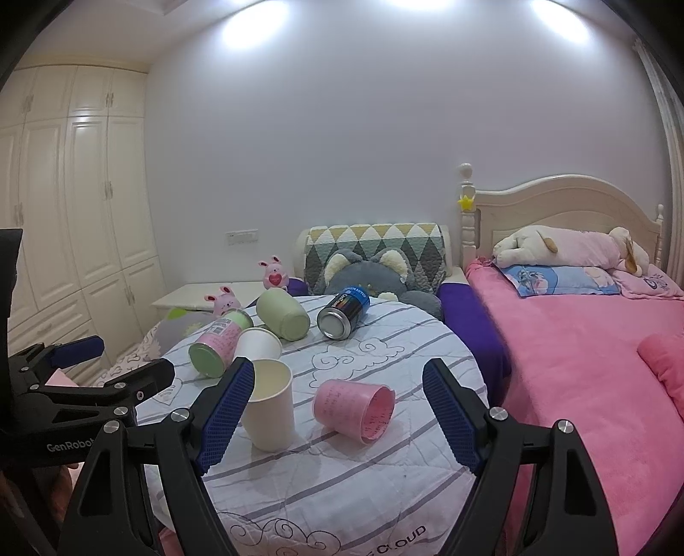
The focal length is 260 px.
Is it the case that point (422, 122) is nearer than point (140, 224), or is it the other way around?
point (422, 122)

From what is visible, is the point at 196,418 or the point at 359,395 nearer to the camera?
the point at 196,418

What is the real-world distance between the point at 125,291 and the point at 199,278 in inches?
24.90

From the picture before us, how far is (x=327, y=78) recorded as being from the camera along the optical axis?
3.437 ft

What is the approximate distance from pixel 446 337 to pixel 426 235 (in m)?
0.836

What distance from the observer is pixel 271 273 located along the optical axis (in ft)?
3.641

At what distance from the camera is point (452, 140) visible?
103.8cm

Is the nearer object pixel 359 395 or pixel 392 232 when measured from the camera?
pixel 359 395

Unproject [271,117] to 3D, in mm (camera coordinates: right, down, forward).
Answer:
(-368, -981, 1201)

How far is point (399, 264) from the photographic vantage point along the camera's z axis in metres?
1.072

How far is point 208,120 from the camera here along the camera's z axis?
1.280 m

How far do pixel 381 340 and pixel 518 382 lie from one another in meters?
0.402

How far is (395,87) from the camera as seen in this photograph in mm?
993

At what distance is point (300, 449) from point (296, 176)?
4.403 feet

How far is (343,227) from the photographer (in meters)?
1.296

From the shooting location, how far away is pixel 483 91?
87.3cm

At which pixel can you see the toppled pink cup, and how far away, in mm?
(355, 411), 232 mm

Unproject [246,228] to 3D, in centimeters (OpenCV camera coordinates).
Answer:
(-56.0, -39.9, 151.3)
